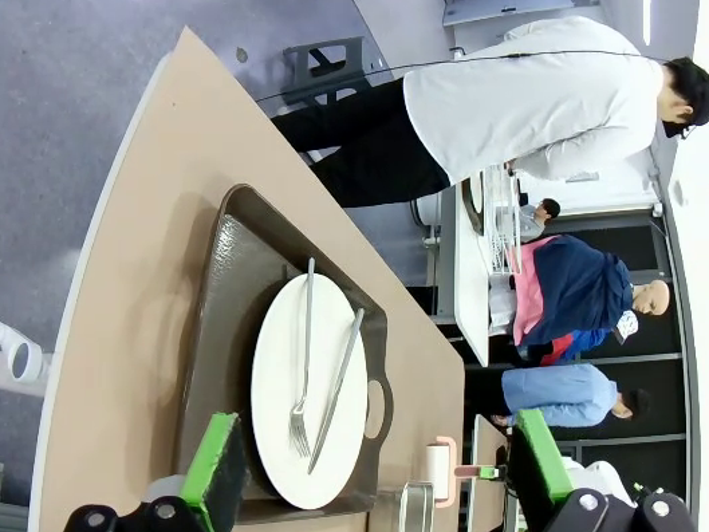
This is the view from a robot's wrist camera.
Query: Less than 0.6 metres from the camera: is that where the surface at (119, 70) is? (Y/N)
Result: N
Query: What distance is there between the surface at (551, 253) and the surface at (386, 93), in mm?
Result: My estimate is 1304 millimetres.
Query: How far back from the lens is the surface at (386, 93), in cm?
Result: About 132.0 centimetres.
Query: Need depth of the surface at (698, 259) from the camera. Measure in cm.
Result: Looks like 418.6 centimetres.
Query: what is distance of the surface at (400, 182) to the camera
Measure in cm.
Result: Roughly 129.2 centimetres from the viewpoint.
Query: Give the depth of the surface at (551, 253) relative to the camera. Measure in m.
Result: Looks like 2.207 metres.
